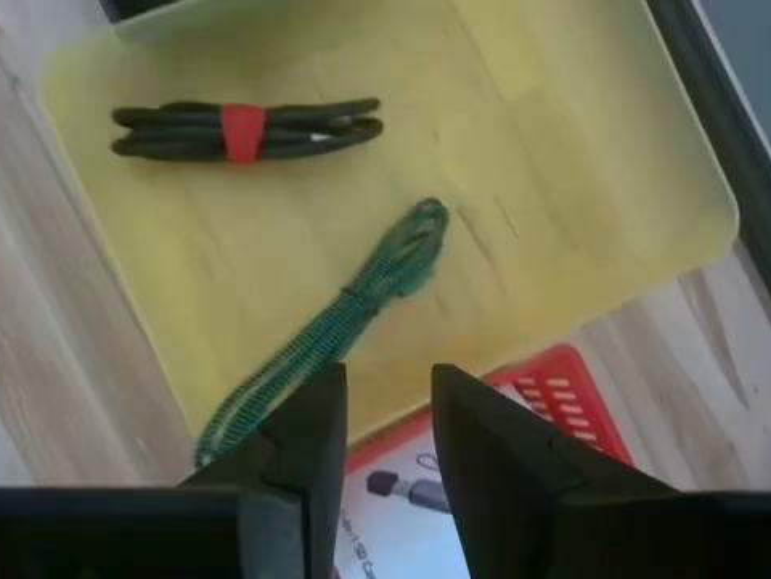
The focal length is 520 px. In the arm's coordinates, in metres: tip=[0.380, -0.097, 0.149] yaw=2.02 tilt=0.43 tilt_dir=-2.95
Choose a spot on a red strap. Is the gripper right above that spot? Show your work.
Red strap: at (240, 114)
Where the gripper would land: (325, 344)
Gap right in the picture ≈ -0.043 m
Gap up in the picture ≈ 0.107 m
Picture right, in the arm's axes = (cos(yaw), sin(yaw)) = (cos(2.02), sin(2.02)) = (-0.434, 0.901)
Picture up, in the arm's axes = (-sin(yaw), cos(yaw)) = (-0.901, -0.434)
Move = gap right · picture right + gap up · picture up = -0.043 · (-0.434, 0.901) + 0.107 · (-0.901, -0.434) = (-0.078, -0.085) m
Target = tip + move = (0.380, -0.097) + (-0.078, -0.085) = (0.302, -0.182) m
Distance to move = √((-0.078)² + (-0.085)²) = 0.115 m
Lined up (within 0.02 m)? 0.115 ≥ 0.02, so no
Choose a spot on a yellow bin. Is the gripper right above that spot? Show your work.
Yellow bin: at (543, 134)
Where the gripper would land: (325, 344)
Gap right in the picture ≈ 0.123 m
Gap up in the picture ≈ 0.117 m
Picture right, in the arm's axes = (cos(yaw), sin(yaw)) = (cos(2.02), sin(2.02)) = (-0.434, 0.901)
Picture up, in the arm's axes = (-sin(yaw), cos(yaw)) = (-0.901, -0.434)
Move = gap right · picture right + gap up · picture up = 0.123 · (-0.434, 0.901) + 0.117 · (-0.901, -0.434) = (-0.159, 0.060) m
Target = tip + move = (0.380, -0.097) + (-0.159, 0.060) = (0.221, -0.037) m
Distance to move = √((-0.159)² + 0.060²) = 0.170 m
Lined up (within 0.02 m)? 0.170 ≥ 0.02, so no
